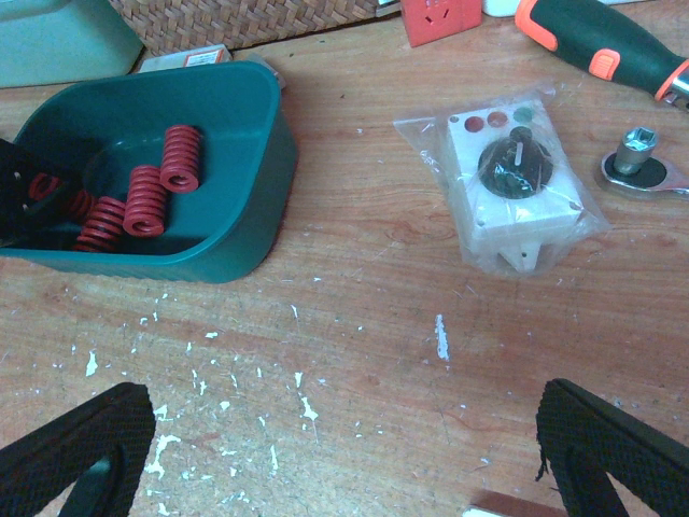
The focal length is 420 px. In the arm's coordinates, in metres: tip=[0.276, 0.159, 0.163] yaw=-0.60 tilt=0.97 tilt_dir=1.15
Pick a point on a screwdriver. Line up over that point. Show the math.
Screwdriver: at (589, 35)
Going straight down, the gripper lands at: (420, 443)
Offset right in the image ≈ 0.133 m
Offset up in the image ≈ 0.239 m
Image right, in the arm's axes = (cos(yaw), sin(yaw)) = (cos(-0.60), sin(-0.60)) = (0.825, -0.565)
Image up, in the arm's axes = (-sin(yaw), cos(yaw)) = (0.565, 0.825)
Move = offset right * image right + offset up * image up = 0.133 * (0.825, -0.565) + 0.239 * (0.565, 0.825) = (0.245, 0.122) m
Target = tip + move = (0.276, 0.159) + (0.245, 0.122) = (0.521, 0.281) m
Length of the move = sqrt(0.245^2 + 0.122^2) = 0.274 m
Lined up before the move (within 0.02 m)? 0.274 >= 0.02, so no
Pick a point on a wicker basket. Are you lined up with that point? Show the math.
Wicker basket: at (170, 26)
Going straight down, the gripper lands at: (420, 443)
Offset right in the image ≈ -0.200 m
Offset up in the image ≈ 0.361 m
Image right, in the arm's axes = (cos(yaw), sin(yaw)) = (cos(-0.60), sin(-0.60)) = (0.825, -0.565)
Image up, in the arm's axes = (-sin(yaw), cos(yaw)) = (0.565, 0.825)
Move = offset right * image right + offset up * image up = -0.200 * (0.825, -0.565) + 0.361 * (0.565, 0.825) = (0.039, 0.411) m
Target = tip + move = (0.276, 0.159) + (0.039, 0.411) = (0.315, 0.570) m
Length of the move = sqrt(0.039^2 + 0.411^2) = 0.413 m
Lined up (within 0.02 m)? 0.413 >= 0.02, so no
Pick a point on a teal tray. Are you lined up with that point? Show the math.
Teal tray: at (101, 128)
Going straight down, the gripper lands at: (420, 443)
Offset right in the image ≈ -0.269 m
Offset up in the image ≈ 0.269 m
Image right, in the arm's axes = (cos(yaw), sin(yaw)) = (cos(-0.60), sin(-0.60)) = (0.825, -0.565)
Image up, in the arm's axes = (-sin(yaw), cos(yaw)) = (0.565, 0.825)
Move = offset right * image right + offset up * image up = -0.269 * (0.825, -0.565) + 0.269 * (0.565, 0.825) = (-0.070, 0.374) m
Target = tip + move = (0.276, 0.159) + (-0.070, 0.374) = (0.206, 0.533) m
Length of the move = sqrt((-0.070)^2 + 0.374^2) = 0.380 m
Lined up (within 0.02 m)? 0.380 >= 0.02, so no
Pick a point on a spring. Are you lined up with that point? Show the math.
Spring: at (144, 212)
Going straight down, the gripper lands at: (420, 443)
Offset right in the image ≈ -0.193 m
Offset up in the image ≈ 0.162 m
Image right, in the arm's axes = (cos(yaw), sin(yaw)) = (cos(-0.60), sin(-0.60)) = (0.825, -0.565)
Image up, in the arm's axes = (-sin(yaw), cos(yaw)) = (0.565, 0.825)
Move = offset right * image right + offset up * image up = -0.193 * (0.825, -0.565) + 0.162 * (0.565, 0.825) = (-0.068, 0.243) m
Target = tip + move = (0.276, 0.159) + (-0.068, 0.243) = (0.208, 0.402) m
Length of the move = sqrt((-0.068)^2 + 0.243^2) = 0.252 m
Lined up (within 0.02 m)? 0.252 >= 0.02, so no
